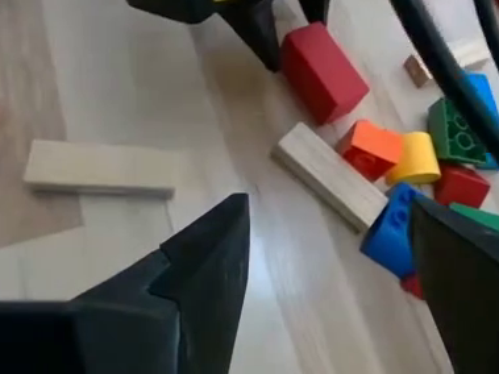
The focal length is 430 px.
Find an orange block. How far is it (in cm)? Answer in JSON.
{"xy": [369, 148], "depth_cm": 25.9}
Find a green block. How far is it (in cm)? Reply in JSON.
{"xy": [460, 148], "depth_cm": 29.2}
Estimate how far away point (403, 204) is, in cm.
26.5
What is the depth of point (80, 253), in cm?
22.0
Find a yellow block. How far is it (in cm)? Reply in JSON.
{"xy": [415, 170], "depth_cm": 27.6}
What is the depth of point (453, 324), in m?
0.084
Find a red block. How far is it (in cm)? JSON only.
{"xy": [325, 79], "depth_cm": 27.6}
